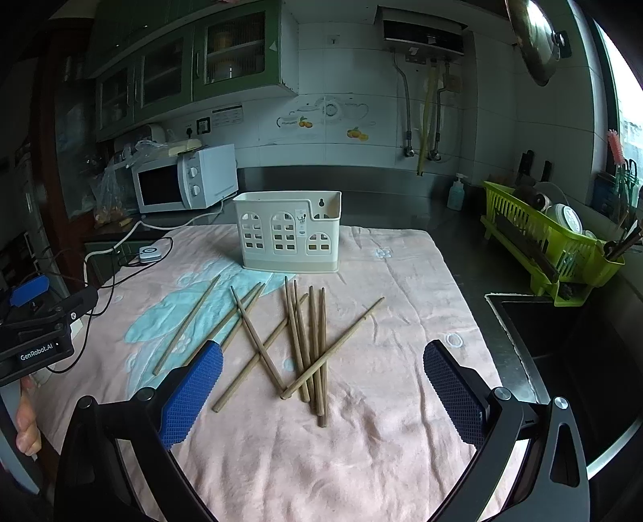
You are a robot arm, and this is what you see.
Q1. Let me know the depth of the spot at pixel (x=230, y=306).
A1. Around 385 millimeters

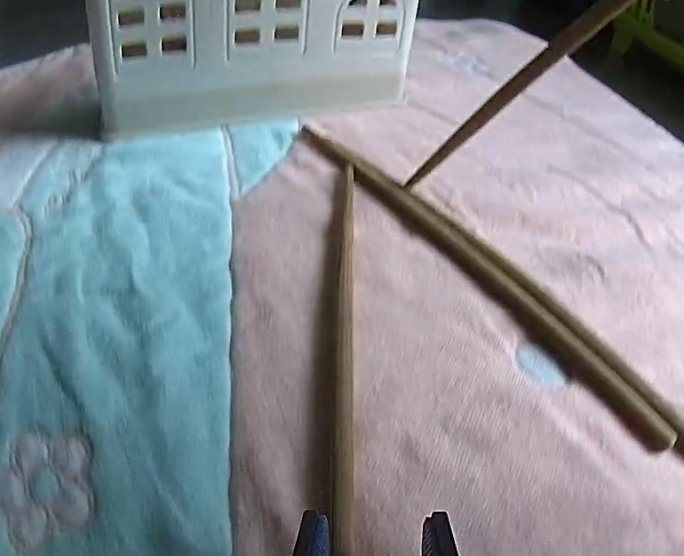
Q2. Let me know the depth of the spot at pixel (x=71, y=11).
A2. Around 694 millimeters

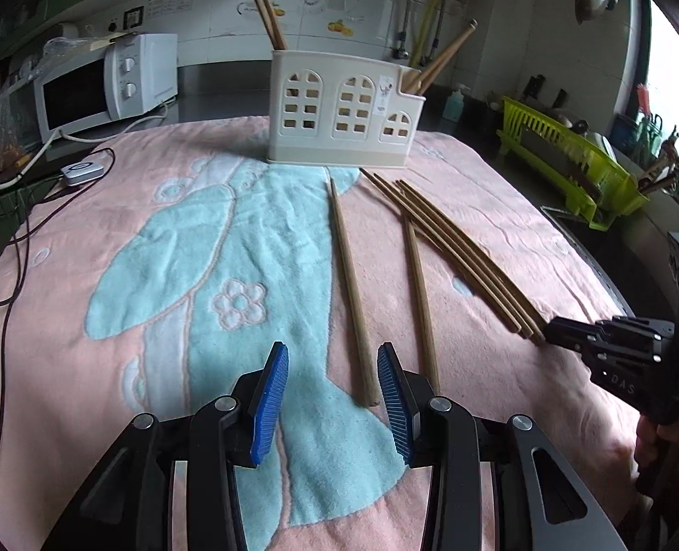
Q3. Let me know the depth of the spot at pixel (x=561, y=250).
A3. Around 302 millimeters

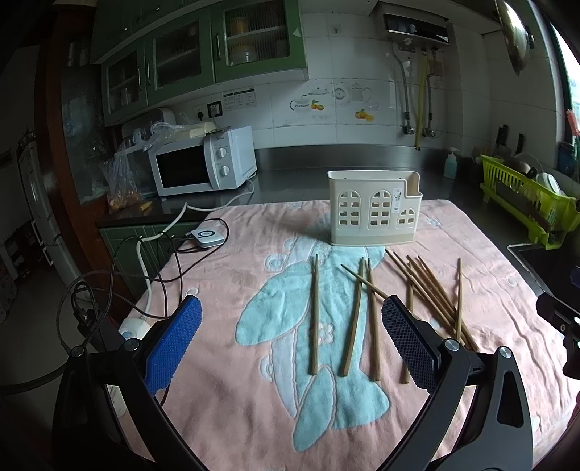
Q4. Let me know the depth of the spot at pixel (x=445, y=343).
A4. Around 62 millimeters

